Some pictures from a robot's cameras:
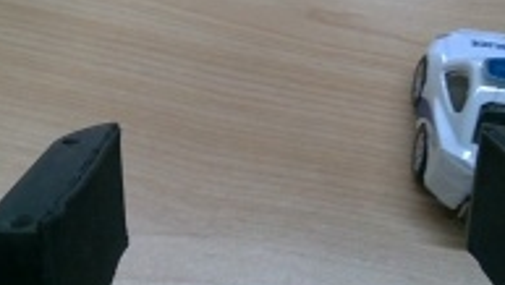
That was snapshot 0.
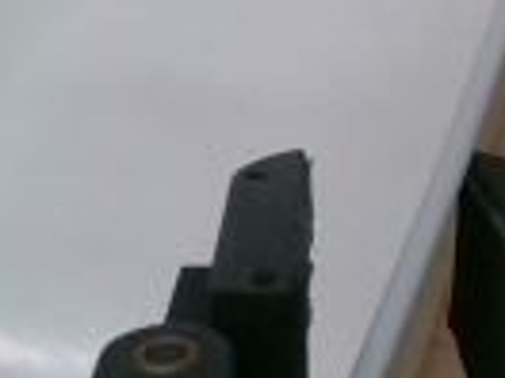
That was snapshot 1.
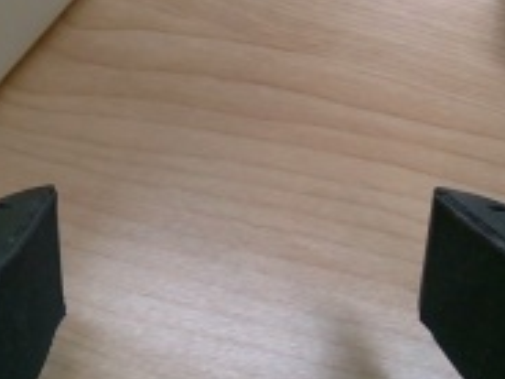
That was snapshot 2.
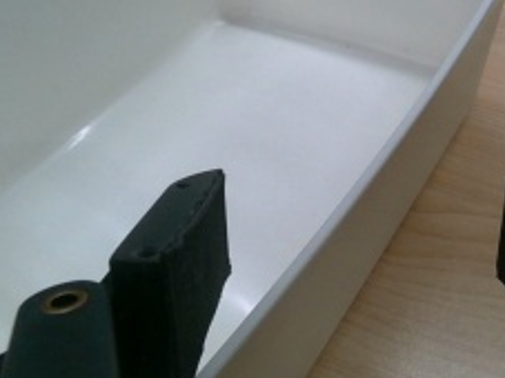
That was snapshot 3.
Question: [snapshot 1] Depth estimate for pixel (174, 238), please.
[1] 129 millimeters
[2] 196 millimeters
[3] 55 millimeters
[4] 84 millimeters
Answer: 2

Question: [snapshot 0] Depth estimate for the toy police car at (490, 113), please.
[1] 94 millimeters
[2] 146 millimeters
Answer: 2

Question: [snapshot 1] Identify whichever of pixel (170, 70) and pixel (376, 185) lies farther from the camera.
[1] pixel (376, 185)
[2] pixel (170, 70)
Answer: 2

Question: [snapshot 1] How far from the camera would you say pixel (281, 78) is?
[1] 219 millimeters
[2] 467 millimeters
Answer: 1

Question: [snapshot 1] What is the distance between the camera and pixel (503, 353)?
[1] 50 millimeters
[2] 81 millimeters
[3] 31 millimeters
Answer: 2

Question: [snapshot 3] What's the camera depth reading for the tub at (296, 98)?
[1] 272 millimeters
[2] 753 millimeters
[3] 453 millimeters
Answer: 1

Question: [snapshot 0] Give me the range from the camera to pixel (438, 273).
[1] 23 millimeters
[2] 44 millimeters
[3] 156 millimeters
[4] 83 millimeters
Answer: 3

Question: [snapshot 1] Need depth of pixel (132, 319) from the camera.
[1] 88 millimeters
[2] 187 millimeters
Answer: 2

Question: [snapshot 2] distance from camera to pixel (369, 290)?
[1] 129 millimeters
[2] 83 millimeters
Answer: 1

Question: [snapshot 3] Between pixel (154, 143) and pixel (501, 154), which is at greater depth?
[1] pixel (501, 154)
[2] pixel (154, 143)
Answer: 2

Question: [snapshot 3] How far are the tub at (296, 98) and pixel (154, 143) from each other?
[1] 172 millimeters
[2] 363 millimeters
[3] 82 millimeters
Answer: 3

